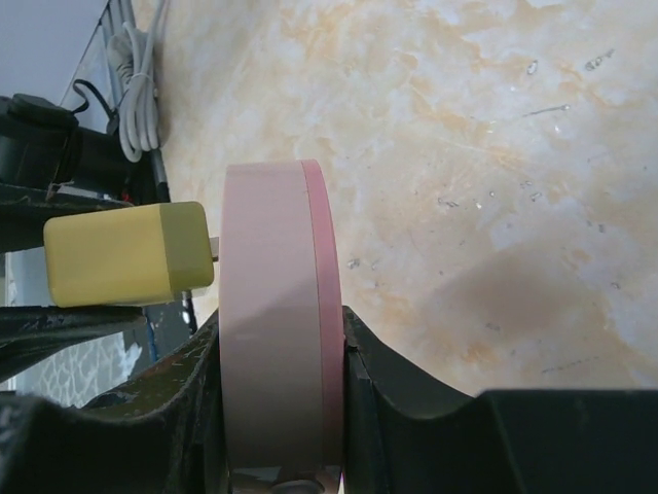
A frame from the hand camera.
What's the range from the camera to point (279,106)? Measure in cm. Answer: 32 centimetres, roughly.
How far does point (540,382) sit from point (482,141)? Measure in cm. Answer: Roughly 11 centimetres in a straight line.
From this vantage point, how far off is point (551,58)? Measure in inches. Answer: Approximately 8 inches.
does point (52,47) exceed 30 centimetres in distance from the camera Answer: Yep.
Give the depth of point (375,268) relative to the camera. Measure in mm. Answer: 245 millimetres from the camera.
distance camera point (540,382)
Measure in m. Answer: It's roughly 0.18 metres from the lens.
